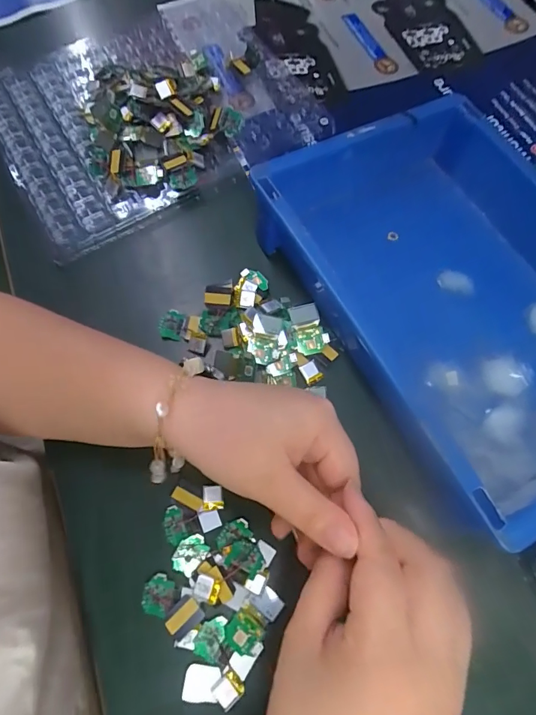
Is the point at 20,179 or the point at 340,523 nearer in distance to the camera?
the point at 340,523

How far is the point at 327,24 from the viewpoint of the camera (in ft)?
1.686

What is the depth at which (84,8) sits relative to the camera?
54.4cm

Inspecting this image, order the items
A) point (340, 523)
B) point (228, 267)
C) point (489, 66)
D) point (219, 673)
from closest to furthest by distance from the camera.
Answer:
point (340, 523) < point (219, 673) < point (228, 267) < point (489, 66)

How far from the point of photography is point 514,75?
1.591ft

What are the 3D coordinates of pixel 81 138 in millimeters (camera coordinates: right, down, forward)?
(-185, -217, 422)

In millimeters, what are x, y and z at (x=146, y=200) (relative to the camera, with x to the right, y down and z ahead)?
(-112, -145, 393)

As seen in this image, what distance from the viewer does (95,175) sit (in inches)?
15.59

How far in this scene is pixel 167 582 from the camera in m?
0.280

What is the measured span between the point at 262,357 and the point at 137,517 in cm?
14.4

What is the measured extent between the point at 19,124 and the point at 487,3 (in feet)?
1.908

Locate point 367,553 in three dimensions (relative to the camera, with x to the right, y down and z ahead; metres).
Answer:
(0.044, 0.087, 0.190)

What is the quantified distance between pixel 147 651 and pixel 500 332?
1.112 feet

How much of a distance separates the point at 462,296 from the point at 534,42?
0.402 m

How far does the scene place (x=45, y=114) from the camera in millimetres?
440

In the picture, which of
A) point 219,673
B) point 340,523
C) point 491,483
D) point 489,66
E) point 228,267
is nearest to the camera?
point 340,523

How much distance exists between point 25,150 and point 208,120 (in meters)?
0.185

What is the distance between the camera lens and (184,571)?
28.3cm

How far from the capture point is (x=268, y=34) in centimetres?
49.5

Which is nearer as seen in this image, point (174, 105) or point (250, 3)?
point (174, 105)

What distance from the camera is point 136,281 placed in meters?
0.370

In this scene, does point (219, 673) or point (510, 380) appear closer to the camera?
point (219, 673)

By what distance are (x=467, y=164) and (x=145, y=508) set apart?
15.46 inches
